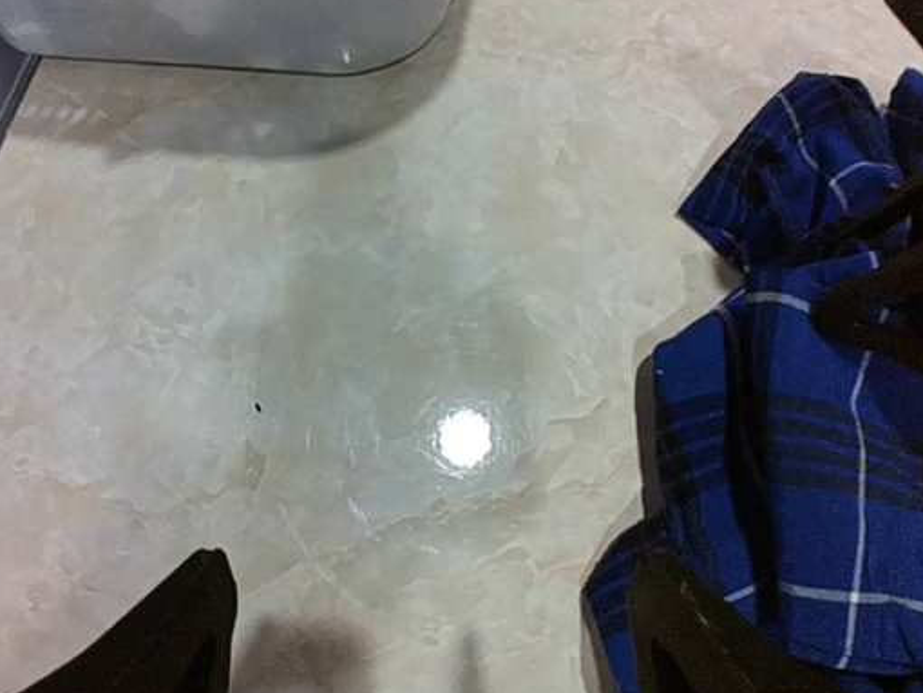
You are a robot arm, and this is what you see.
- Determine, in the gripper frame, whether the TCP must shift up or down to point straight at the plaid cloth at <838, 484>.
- down
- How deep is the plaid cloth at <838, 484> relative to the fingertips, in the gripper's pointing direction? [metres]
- 0.061 metres
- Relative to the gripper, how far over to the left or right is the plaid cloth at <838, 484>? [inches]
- right: 5.4 inches
